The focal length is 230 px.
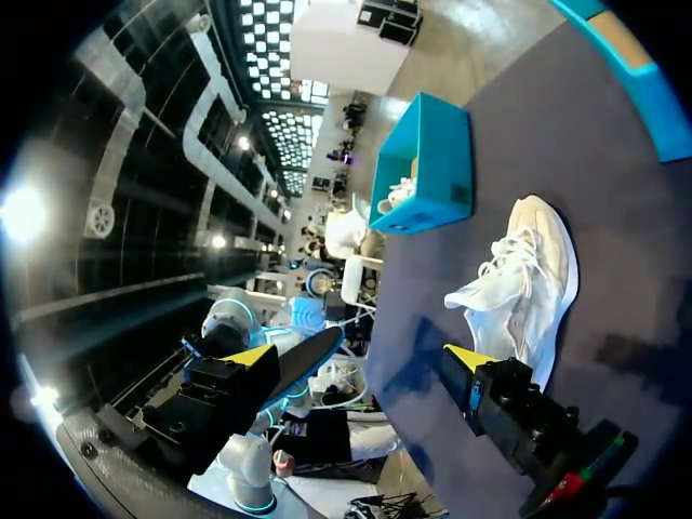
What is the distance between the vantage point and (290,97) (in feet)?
18.139

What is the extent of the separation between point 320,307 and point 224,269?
5.217 metres

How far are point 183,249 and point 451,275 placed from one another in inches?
250.13

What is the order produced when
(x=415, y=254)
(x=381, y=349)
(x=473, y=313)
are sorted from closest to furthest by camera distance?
(x=473, y=313) → (x=415, y=254) → (x=381, y=349)

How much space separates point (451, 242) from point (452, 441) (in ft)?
1.483

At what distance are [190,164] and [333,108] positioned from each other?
4514 mm

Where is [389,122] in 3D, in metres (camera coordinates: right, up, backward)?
(0.594, 2.996, -4.061)

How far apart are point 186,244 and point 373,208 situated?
239.74 inches

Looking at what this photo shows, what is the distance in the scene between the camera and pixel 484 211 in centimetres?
39.7

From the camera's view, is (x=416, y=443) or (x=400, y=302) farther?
(x=400, y=302)

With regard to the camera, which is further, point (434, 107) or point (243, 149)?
point (243, 149)

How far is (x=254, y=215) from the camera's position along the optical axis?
294.51 inches

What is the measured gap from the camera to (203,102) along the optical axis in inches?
142.20

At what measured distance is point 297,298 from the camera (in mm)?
3327

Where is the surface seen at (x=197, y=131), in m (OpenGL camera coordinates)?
(-4.155, 3.407, -3.872)

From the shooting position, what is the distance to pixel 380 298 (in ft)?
3.183

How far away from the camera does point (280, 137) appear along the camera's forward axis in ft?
22.292

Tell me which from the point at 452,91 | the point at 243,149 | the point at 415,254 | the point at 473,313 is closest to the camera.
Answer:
the point at 473,313

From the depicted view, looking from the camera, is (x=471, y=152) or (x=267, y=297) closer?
(x=471, y=152)

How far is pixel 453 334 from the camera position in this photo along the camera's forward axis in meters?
0.443

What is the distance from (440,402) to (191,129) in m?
6.537

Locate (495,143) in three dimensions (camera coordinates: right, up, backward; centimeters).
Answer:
(27.6, 25.2, -35.7)

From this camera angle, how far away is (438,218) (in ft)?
1.665
